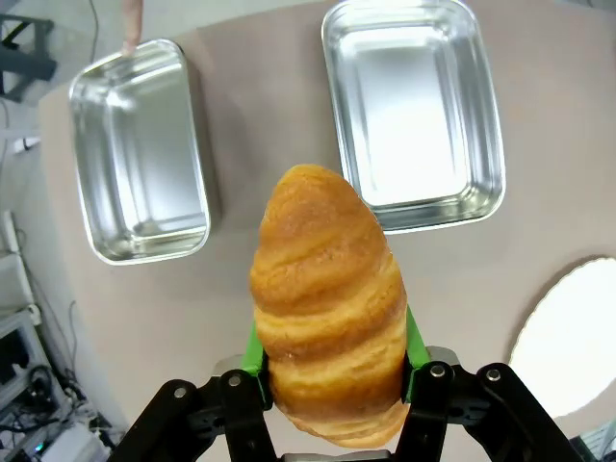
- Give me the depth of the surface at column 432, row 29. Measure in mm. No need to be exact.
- About 257 mm.
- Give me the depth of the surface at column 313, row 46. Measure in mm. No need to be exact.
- About 281 mm.
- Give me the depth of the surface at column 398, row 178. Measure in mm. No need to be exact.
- About 303 mm.
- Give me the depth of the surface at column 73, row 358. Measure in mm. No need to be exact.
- About 1455 mm.
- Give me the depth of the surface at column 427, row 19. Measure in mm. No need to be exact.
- About 243 mm.
